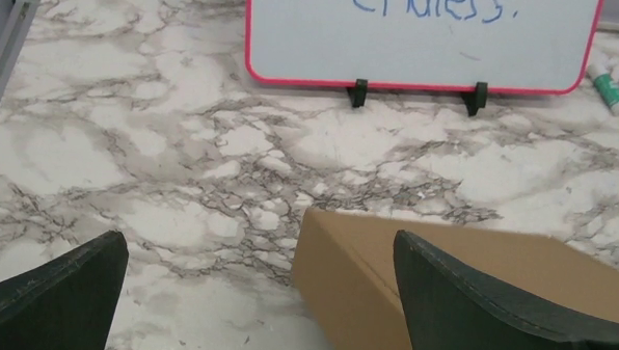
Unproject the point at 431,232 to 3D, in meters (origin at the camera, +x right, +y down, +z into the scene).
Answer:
(0.094, 0.045, 0.357)

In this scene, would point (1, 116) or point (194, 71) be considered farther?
point (194, 71)

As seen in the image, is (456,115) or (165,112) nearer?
(165,112)

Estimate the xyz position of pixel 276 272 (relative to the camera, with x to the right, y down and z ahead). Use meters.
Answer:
(-0.032, 0.092, 0.421)

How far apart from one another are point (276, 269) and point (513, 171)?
0.307 metres

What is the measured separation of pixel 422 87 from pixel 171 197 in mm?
318

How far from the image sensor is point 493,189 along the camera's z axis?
0.520 m

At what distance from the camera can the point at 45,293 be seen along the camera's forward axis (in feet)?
0.303

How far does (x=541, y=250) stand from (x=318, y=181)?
0.711 ft

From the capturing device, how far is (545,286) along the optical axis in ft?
1.042

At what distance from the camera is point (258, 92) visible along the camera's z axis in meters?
0.531

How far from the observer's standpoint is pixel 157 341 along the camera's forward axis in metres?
0.370

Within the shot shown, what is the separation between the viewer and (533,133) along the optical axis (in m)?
0.577

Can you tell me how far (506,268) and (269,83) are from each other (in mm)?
314

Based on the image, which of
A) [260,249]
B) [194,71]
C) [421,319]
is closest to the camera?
[421,319]

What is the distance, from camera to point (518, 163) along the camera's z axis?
1.795ft

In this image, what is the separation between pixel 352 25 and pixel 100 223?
0.340 meters

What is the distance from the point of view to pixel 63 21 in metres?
0.536

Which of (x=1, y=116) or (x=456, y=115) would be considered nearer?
(x=1, y=116)

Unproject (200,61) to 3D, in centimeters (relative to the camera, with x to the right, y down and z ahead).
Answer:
(-13.2, -13.7, 54.0)

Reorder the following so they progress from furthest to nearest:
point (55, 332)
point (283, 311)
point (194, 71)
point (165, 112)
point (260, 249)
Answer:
point (194, 71) > point (165, 112) > point (260, 249) > point (283, 311) > point (55, 332)

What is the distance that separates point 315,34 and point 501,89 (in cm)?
24.1

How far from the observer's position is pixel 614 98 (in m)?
0.619
